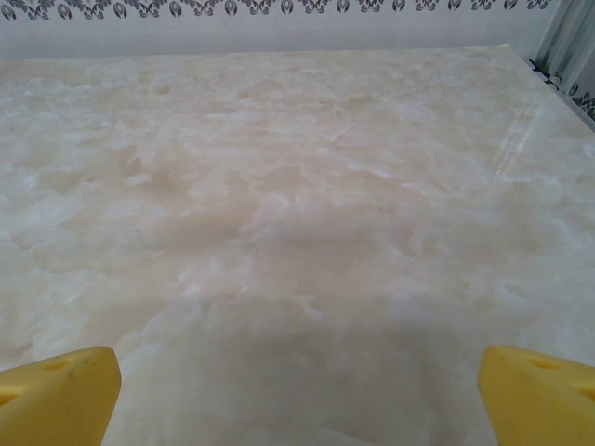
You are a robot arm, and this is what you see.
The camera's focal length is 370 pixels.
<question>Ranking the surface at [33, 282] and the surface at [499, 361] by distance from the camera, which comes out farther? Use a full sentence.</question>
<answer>Comparing the surface at [33, 282] with the surface at [499, 361], the object at greater depth is the surface at [33, 282].</answer>
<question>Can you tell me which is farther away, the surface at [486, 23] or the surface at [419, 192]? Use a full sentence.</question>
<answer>Of the surface at [486, 23] and the surface at [419, 192], the one farther from the camera is the surface at [486, 23].</answer>
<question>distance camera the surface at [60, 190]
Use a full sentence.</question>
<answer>Looking through the camera, the surface at [60, 190] is about 257mm away.</answer>
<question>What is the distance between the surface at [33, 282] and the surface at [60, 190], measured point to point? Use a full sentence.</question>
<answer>As the crow flies, the surface at [33, 282] to the surface at [60, 190] is 78mm.</answer>
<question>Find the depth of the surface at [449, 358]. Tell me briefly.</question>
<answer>The camera is separated from the surface at [449, 358] by 173mm.</answer>
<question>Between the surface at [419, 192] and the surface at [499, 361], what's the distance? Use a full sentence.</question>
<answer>The surface at [499, 361] lies at a distance from the surface at [419, 192] of about 177mm.</answer>
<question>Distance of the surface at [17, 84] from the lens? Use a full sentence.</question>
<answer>Looking through the camera, the surface at [17, 84] is about 367mm away.</answer>
